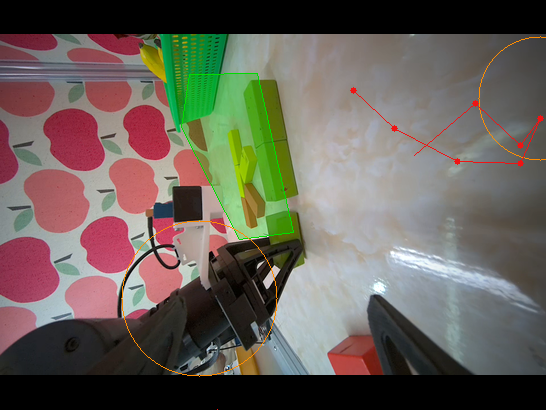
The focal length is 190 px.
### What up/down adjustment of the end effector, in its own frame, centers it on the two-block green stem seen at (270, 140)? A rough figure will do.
up 5 centimeters

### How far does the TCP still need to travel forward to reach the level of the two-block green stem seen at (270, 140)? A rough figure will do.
15 centimeters

